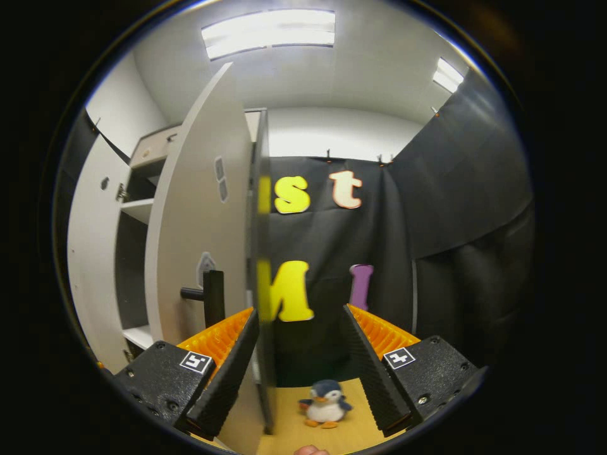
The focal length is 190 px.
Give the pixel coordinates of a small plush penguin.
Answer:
(324,404)

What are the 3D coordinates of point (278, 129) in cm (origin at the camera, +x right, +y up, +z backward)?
(-17.4, 84.8, -125.4)

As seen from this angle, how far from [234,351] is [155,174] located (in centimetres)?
77.6

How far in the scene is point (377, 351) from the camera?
7.6 cm

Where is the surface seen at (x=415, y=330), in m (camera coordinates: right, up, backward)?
(0.605, -0.592, -0.715)

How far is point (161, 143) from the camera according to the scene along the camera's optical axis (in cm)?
46.4

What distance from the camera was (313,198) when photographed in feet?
2.793

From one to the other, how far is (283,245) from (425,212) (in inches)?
27.02

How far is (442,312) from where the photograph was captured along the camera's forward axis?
1.919 feet

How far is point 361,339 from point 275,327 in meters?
0.707

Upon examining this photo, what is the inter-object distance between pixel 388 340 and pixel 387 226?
0.862 meters

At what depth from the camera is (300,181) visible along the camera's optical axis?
2.813ft

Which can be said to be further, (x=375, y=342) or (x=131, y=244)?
(x=131, y=244)

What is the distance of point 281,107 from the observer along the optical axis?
1.360m

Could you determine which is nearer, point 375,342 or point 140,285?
point 375,342

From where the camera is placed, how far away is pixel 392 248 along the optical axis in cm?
83.3

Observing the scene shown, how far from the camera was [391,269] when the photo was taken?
31.92 inches

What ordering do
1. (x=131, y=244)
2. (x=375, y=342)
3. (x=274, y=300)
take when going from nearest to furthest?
(x=375, y=342) < (x=131, y=244) < (x=274, y=300)
